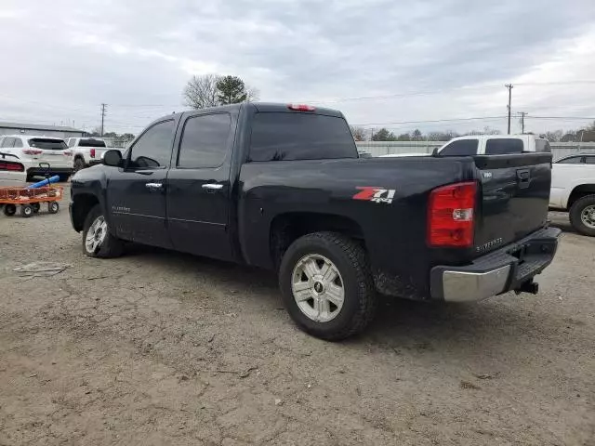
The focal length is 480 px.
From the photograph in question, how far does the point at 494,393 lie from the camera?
3035 millimetres

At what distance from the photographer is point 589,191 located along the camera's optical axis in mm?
9281

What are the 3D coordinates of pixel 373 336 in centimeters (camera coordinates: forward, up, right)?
(388, -92, 61)

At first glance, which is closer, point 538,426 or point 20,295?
point 538,426

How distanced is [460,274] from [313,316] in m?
1.26

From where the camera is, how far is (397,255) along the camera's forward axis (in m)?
3.26

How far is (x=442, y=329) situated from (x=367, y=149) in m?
27.2

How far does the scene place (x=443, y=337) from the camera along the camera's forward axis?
3.91 meters

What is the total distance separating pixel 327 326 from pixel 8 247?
5.82 meters

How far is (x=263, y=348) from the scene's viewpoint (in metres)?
3.65

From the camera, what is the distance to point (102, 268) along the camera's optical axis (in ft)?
19.3

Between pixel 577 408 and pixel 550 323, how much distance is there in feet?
5.03

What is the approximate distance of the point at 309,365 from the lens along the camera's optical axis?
3379 mm

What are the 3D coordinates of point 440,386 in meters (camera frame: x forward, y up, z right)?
(3.11, -1.06, 0.93)

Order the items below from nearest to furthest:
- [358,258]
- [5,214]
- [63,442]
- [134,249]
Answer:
[63,442] → [358,258] → [134,249] → [5,214]

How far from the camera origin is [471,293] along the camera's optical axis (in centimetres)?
300

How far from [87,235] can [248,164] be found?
11.3 ft

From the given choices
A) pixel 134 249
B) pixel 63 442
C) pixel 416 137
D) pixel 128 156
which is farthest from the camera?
pixel 416 137

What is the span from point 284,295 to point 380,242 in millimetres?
1045

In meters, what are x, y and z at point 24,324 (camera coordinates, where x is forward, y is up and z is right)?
(4.05, -0.86, -2.31)

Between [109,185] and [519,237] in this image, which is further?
[109,185]

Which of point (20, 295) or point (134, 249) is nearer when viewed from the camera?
point (20, 295)

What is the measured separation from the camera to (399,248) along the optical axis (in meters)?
3.23
